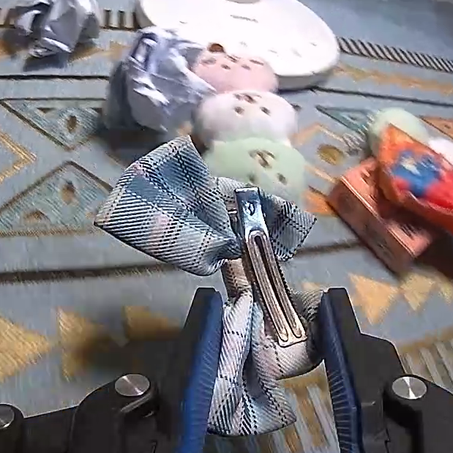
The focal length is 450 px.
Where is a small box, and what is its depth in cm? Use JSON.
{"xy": [397, 237], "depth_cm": 21.5}
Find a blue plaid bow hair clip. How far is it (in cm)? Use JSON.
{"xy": [206, 223], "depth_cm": 13.5}
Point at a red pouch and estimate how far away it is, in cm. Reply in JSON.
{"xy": [417, 177], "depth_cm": 21.8}
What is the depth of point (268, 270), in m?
0.131
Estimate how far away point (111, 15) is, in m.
0.301
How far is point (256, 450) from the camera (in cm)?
14.3
